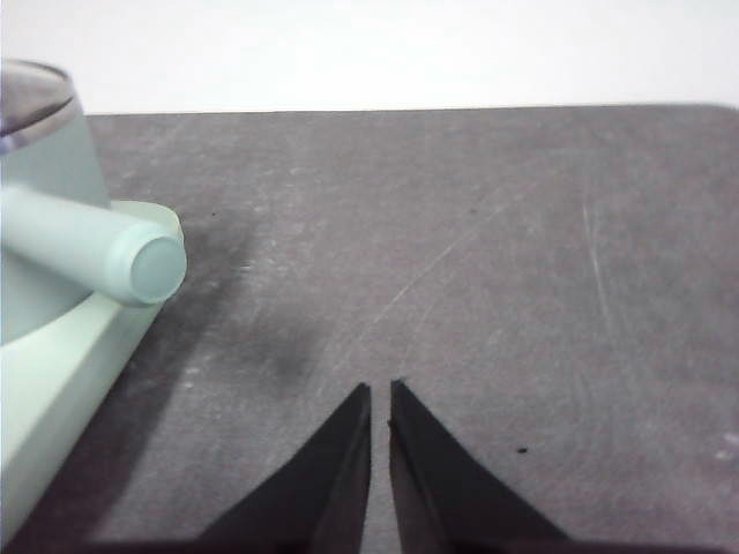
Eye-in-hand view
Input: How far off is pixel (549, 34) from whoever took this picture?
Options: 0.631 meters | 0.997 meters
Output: 0.631 meters
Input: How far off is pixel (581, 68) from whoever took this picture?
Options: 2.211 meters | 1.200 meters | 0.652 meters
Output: 0.652 meters
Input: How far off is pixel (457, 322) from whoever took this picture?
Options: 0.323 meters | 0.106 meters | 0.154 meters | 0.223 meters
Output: 0.323 meters
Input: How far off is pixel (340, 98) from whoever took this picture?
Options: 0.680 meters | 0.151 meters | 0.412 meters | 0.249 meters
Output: 0.680 meters
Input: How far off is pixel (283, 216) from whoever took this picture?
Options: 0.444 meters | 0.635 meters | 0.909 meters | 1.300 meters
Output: 0.444 meters
